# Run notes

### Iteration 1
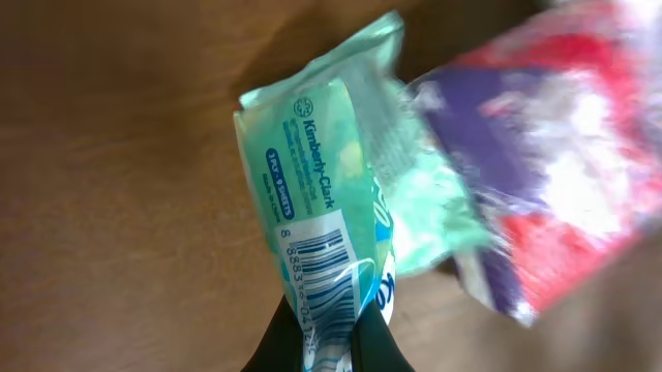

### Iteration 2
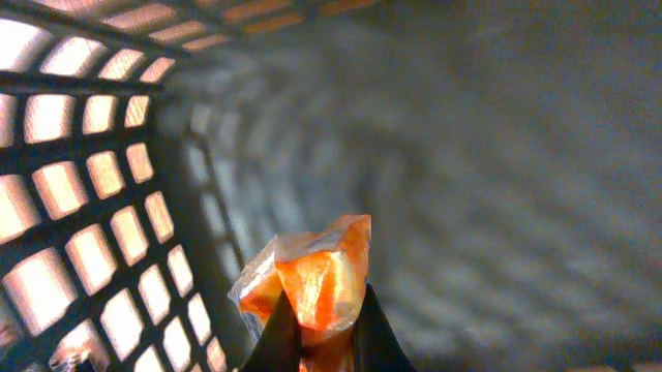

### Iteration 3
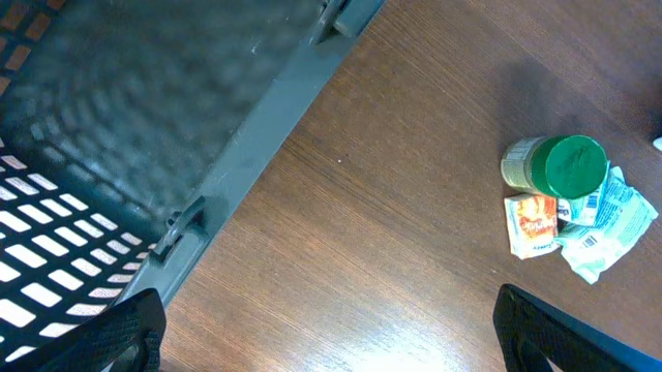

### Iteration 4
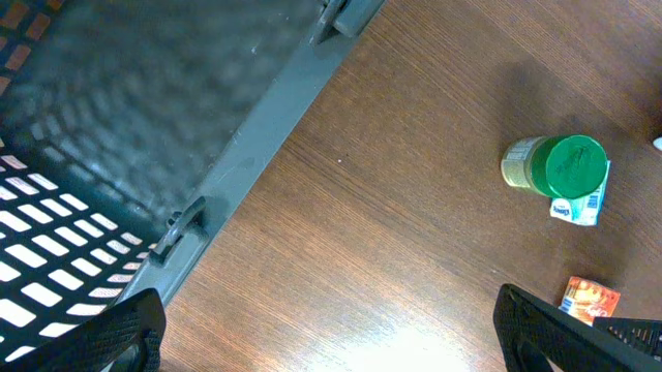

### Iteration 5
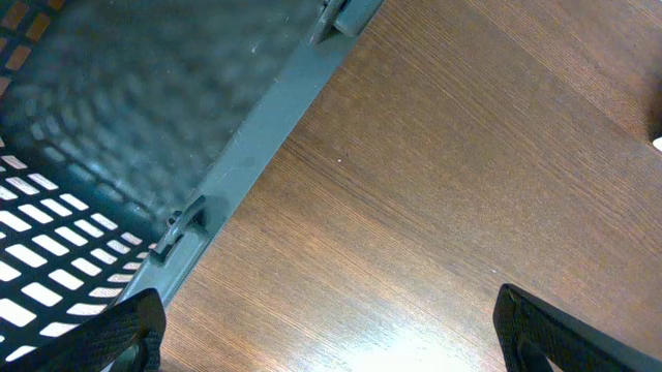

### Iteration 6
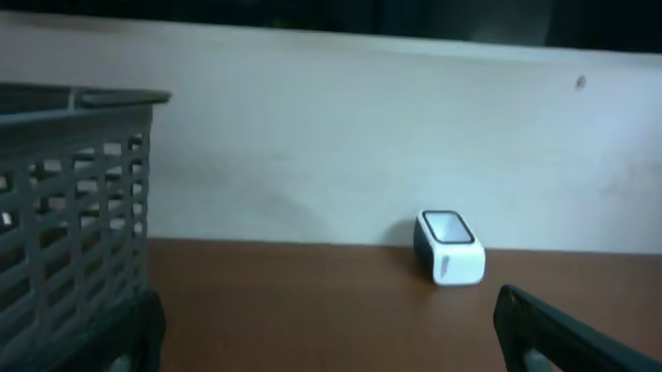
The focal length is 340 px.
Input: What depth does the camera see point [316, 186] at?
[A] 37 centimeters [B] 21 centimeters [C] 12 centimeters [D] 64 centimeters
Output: [D]
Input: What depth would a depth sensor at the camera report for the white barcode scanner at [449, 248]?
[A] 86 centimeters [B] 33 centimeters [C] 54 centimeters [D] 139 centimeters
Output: [C]
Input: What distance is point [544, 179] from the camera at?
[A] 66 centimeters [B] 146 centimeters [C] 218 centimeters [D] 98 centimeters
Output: [A]
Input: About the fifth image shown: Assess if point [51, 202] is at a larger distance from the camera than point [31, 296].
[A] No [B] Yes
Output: [B]
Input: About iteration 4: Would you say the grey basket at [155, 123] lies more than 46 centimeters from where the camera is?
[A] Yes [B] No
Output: [B]
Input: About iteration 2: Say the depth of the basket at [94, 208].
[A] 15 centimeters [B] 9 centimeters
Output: [A]
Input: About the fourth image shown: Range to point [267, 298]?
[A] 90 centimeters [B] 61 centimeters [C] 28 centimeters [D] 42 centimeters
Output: [D]
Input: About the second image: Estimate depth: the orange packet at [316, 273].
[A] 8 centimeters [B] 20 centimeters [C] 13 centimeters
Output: [A]
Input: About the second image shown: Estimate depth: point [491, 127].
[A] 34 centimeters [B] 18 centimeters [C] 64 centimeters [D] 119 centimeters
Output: [B]
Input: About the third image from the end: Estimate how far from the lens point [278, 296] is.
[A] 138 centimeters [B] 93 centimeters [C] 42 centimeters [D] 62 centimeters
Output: [C]
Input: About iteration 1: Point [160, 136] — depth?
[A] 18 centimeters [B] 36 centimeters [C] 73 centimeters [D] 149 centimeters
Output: [A]
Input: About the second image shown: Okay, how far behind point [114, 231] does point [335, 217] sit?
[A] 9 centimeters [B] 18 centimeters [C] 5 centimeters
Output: [C]
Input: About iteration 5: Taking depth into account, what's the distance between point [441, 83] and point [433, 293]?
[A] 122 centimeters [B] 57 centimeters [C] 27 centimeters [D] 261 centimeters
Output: [C]
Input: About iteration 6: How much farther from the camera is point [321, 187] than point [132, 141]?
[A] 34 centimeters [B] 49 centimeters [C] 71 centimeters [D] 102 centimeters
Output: [A]
